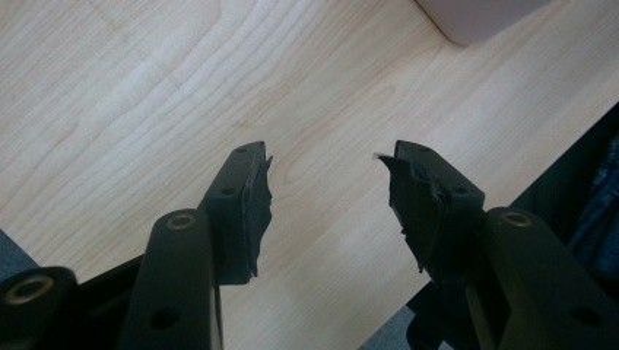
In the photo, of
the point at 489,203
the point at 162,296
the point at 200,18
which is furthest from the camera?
the point at 489,203

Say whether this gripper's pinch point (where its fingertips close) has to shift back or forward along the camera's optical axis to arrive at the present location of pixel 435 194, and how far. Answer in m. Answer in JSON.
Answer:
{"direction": "back", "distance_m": 0.025}

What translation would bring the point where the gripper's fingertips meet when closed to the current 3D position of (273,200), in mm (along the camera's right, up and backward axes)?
(-31, -23, -121)

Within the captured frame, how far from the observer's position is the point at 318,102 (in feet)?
0.747

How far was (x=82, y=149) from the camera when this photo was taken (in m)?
0.220

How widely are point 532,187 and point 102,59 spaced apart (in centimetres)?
38.7

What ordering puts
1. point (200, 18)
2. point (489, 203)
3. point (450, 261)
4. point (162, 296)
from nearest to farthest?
point (162, 296)
point (450, 261)
point (200, 18)
point (489, 203)

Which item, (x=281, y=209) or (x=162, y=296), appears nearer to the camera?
(x=162, y=296)

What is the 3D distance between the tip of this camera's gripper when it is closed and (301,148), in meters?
0.122

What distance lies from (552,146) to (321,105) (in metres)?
0.181

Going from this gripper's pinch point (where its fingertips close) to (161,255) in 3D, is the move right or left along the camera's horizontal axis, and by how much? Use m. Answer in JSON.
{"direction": "left", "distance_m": 0.035}

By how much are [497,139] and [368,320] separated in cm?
16.8

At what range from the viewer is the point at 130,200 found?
0.733 feet

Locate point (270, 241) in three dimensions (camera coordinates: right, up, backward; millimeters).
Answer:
(-28, -48, -231)

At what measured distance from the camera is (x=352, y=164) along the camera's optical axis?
23.2 centimetres

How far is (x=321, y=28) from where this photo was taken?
0.225 metres

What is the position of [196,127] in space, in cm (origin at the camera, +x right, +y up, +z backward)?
(-8.0, 3.4, -22.3)

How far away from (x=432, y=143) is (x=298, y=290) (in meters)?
0.148

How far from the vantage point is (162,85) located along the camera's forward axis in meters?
0.221

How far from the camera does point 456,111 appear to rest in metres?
0.235

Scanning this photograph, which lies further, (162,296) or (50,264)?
(50,264)

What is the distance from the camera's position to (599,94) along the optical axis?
242 millimetres

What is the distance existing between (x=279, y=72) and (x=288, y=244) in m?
0.124

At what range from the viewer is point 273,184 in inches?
9.01

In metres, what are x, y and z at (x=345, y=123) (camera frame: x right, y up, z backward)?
(0.026, 0.038, -0.230)

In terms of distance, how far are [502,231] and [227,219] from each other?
64 millimetres
